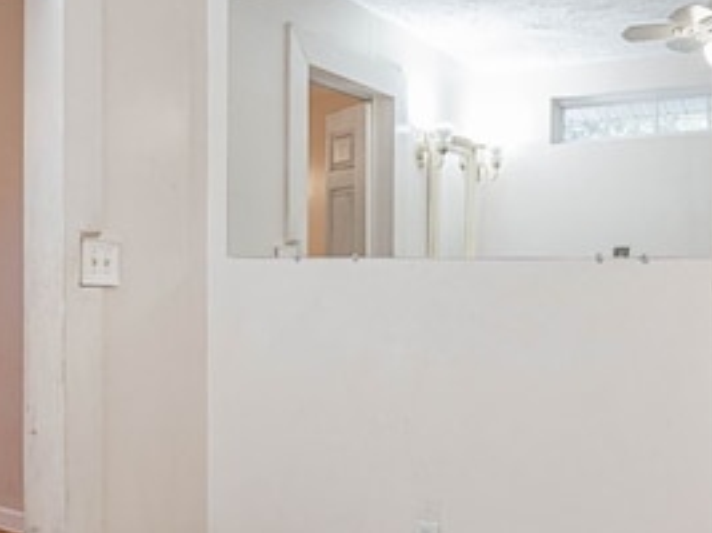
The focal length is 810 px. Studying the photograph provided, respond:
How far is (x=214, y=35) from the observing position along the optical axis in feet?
8.62

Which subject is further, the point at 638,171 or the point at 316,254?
the point at 316,254

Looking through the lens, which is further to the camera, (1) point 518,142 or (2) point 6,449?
(2) point 6,449

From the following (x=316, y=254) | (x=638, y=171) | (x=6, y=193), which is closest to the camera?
(x=638, y=171)

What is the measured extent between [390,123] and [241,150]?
0.53 metres

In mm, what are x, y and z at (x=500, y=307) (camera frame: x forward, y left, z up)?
(2172, -380, -111)

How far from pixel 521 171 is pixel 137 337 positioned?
119cm

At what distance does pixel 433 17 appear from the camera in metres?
2.28

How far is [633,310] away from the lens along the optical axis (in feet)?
6.55

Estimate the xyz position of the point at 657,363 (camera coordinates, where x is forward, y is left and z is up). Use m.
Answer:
(1.96, -0.72, -0.23)

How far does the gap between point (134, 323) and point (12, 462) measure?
4.66 ft

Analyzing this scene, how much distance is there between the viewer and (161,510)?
8.08 feet

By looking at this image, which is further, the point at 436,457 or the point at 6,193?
the point at 6,193

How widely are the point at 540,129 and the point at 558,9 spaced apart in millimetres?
309

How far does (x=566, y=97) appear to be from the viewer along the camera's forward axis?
6.96 ft

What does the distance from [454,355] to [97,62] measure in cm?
127

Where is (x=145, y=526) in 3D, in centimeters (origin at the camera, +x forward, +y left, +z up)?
(240, 64, -78)

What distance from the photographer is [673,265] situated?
195 cm

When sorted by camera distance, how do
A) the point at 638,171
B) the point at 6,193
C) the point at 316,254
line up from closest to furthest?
the point at 638,171 < the point at 316,254 < the point at 6,193

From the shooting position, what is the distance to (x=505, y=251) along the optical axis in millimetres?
2168

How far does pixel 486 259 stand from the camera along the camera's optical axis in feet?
7.21

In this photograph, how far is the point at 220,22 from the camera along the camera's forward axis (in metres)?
2.62

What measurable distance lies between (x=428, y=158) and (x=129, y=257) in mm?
907
